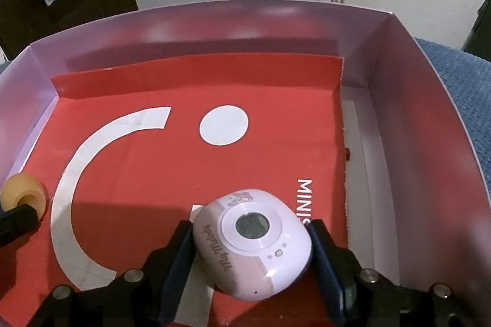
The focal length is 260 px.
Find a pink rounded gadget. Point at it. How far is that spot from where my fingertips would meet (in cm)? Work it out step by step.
Where the fingertips would meet: pixel (252, 232), depth ≈ 12.9 cm
Pink rounded gadget: pixel (252, 244), depth ≈ 9.7 cm
Ahead = object depth - fingertip depth = 9.7 - 12.9 = -3.2 cm
Right of the fingertips ≈ 0.0 cm
Down from the fingertips ≈ -0.4 cm
Straight-line distance = √(ahead² + right² + down²) = √((-3.2)² + 0.0² + (-0.4)²) = 3.2 cm
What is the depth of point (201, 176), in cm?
15.1
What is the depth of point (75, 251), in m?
0.126
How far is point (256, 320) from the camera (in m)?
0.104
